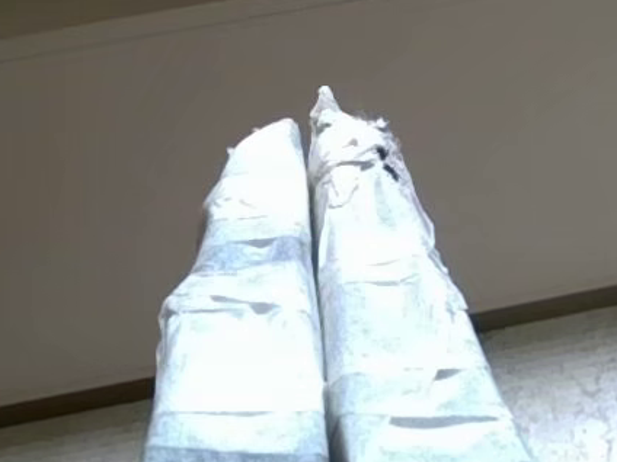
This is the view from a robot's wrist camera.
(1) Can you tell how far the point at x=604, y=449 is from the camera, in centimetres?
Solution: Its depth is about 75.4 centimetres.
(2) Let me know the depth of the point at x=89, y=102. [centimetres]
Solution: It's 52.9 centimetres away.
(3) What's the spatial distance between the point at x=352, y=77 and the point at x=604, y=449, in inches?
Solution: Around 15.1 inches.
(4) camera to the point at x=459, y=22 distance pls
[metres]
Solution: It's 0.544 metres away.
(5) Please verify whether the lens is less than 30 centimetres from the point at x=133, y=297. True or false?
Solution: False.
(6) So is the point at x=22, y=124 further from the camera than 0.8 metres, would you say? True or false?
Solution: False.
